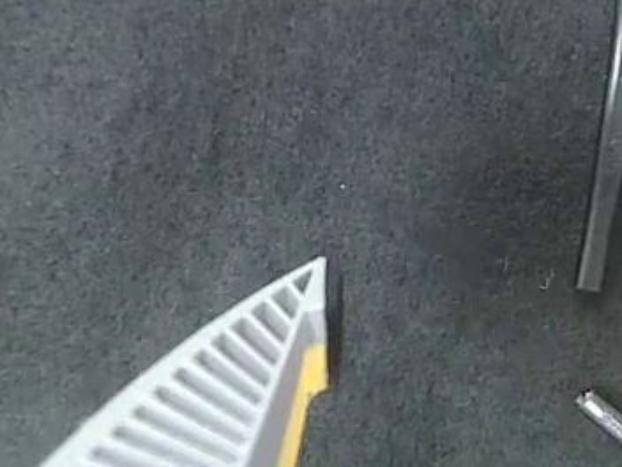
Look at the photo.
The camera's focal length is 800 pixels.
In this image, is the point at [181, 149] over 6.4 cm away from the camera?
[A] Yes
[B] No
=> [A] Yes
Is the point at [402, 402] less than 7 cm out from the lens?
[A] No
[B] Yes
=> [A] No
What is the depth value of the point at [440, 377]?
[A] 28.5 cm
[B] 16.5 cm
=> [B] 16.5 cm
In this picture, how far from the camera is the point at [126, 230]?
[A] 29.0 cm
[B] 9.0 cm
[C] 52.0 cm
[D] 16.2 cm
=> [D] 16.2 cm
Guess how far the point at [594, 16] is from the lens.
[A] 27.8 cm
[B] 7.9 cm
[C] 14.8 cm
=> [C] 14.8 cm
